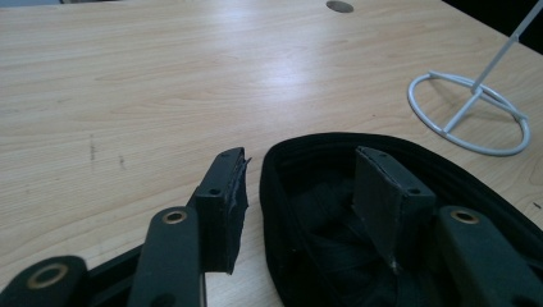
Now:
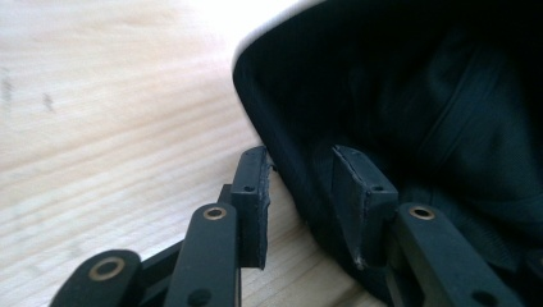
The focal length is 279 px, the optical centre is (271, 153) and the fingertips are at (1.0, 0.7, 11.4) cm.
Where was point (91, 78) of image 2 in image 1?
[153, 143]
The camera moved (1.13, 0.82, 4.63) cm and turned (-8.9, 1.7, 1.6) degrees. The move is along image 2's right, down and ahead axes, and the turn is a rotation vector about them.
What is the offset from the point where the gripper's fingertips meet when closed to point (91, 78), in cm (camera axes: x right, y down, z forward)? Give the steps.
Same point in image 1: (153, 143)
Lens distortion: small
Without the rotation = (153, 143) rotated by (8.9, -1.7, -1.6) degrees = (140, 102)
Shift in x = 140 - 91 = 49 px
Pixels from centre = 140 - 271 = -131 px
Depth = (focal length · move right - pixels from centre · move ahead) / shift = (279 · 1.13 - (-131) · 4.63) / 49 = (315.27 - (-606.53)) / 49 = 921.8 / 49 = 18.8 cm
Right of the camera ≈ -12.3 cm
Down from the camera ≈ -5.1 cm
From the fingertips = (right, down, depth) - fingertips = (-12.3, -5.1, 18.8) - (1.0, 0.7, 11.4) = (-13.3, -5.8, 7.4) cm
Between the fingers? no
